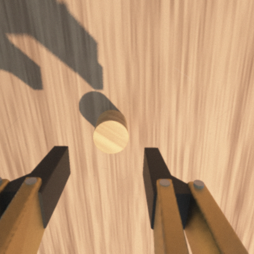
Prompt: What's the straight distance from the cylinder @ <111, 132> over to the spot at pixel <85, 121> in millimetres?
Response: 46 millimeters

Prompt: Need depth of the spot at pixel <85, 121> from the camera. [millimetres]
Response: 206 millimeters

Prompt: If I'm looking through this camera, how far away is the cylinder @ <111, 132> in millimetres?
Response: 172 millimeters

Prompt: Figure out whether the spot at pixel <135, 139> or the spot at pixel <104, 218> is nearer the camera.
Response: The spot at pixel <135, 139>

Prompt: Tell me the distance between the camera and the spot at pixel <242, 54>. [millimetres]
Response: 191 millimeters

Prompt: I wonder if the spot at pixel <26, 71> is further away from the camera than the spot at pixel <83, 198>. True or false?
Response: False

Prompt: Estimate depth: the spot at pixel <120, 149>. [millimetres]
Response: 177 millimeters

